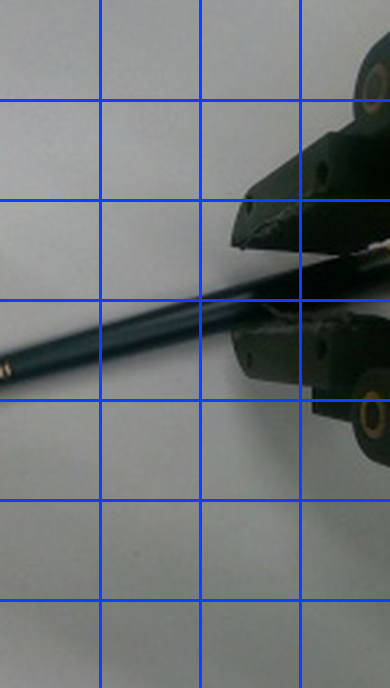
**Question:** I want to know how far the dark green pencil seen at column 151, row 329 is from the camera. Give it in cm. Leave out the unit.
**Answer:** 11.2

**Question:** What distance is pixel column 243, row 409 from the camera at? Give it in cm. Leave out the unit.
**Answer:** 11.2

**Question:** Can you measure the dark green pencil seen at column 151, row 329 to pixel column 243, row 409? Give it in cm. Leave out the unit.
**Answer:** 2.3

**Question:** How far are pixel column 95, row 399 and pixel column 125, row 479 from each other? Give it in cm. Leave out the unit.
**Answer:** 1.6

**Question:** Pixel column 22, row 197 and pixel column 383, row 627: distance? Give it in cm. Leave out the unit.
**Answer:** 10.7

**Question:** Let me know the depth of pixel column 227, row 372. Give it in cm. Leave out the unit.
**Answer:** 11.3

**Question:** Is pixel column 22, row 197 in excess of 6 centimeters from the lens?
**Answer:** yes

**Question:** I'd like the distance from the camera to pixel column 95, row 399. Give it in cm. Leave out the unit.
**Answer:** 11.2

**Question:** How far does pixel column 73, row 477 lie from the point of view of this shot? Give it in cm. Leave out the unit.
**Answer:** 11.1

